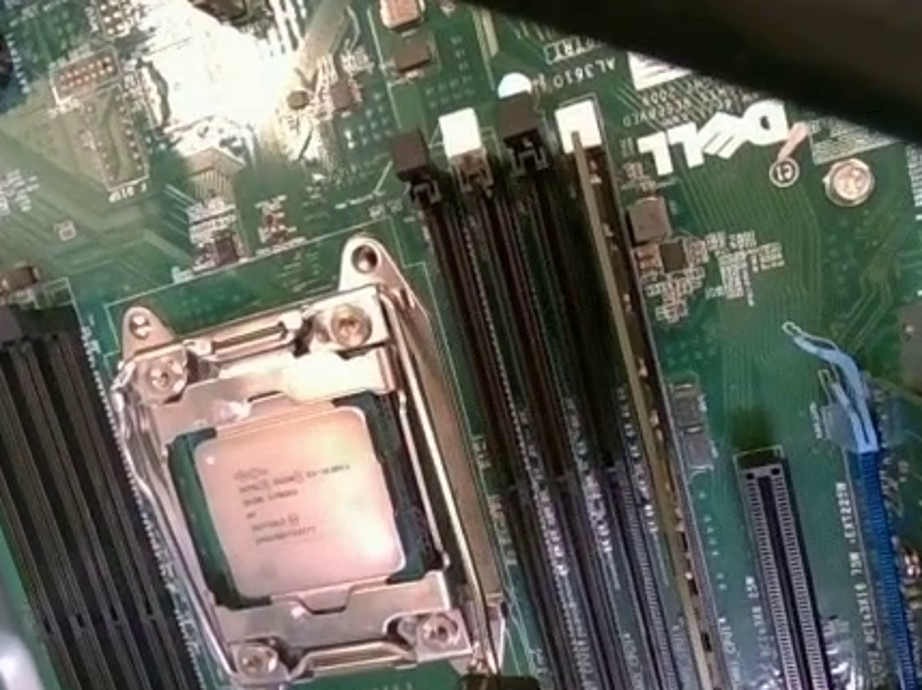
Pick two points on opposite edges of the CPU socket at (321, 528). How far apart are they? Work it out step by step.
True size ≈ 8.3 cm
Edges: (256, 316), (364, 668)
Size in the image = √((364 − 256)² + (668 − 316)²) = 368 px
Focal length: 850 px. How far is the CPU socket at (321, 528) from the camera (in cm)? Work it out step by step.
Distance = focal length × true size ÷ size in the image = 850 × 8.3 ÷ 368 = 19.2 cm
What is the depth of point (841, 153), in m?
0.153
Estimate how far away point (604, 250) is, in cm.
15.1
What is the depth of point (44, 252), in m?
0.196
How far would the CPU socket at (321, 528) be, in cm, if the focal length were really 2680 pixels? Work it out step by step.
Distance = focal length × true size ÷ size in the image = 2680 × 8.3 ÷ 368 = 60.4 cm
